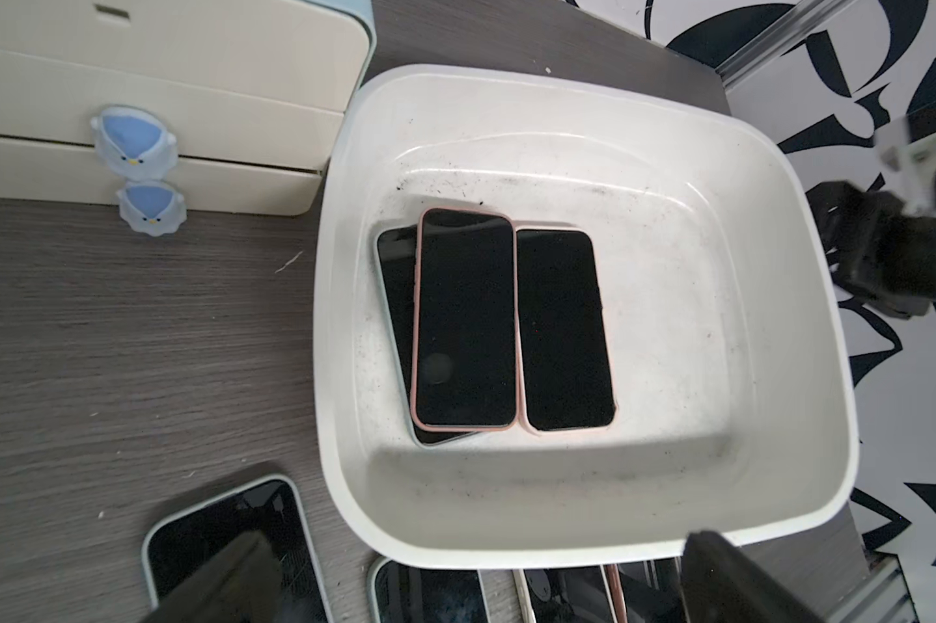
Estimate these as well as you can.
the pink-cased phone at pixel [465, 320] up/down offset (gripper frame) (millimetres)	down 57
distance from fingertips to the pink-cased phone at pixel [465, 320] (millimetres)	222
